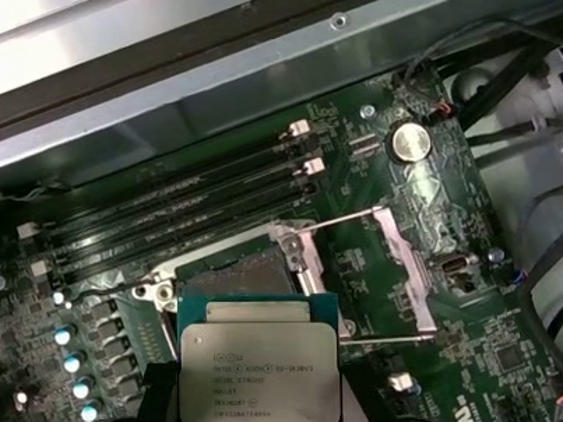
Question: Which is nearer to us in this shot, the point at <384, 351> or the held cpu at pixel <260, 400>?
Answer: the held cpu at pixel <260, 400>

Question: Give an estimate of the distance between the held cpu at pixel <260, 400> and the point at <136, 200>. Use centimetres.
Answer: approximately 16.8 cm

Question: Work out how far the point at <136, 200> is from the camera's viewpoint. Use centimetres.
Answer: approximately 28.8 cm

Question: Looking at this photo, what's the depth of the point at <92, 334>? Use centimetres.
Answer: approximately 28.7 cm

